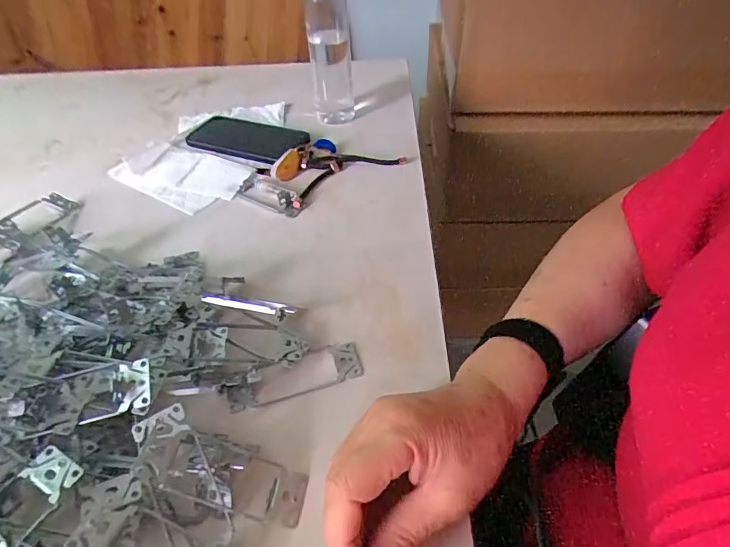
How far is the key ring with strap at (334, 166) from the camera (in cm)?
57.6
